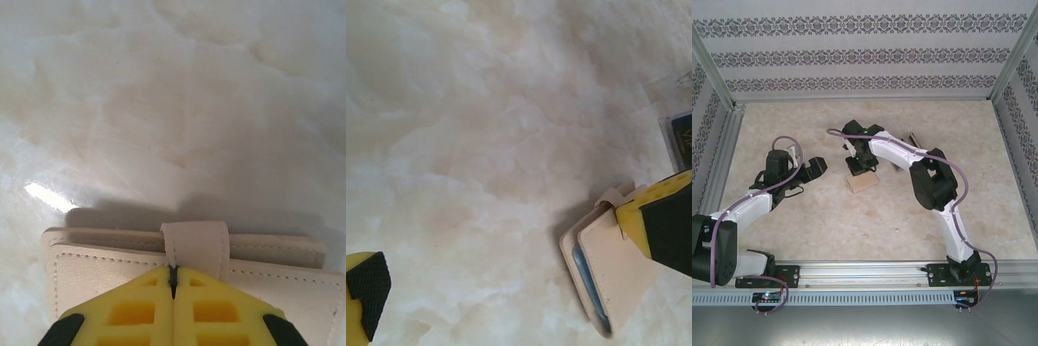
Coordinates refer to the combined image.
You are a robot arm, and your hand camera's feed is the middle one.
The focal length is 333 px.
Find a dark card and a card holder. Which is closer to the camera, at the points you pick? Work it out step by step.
Dark card: at (691, 136), depth ≈ 34.5 cm
Card holder: at (609, 268), depth ≈ 22.7 cm
Depths: 22.7 < 34.5
Closer: card holder
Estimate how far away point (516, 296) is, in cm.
19.9
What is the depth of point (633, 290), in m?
0.24
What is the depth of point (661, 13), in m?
0.41
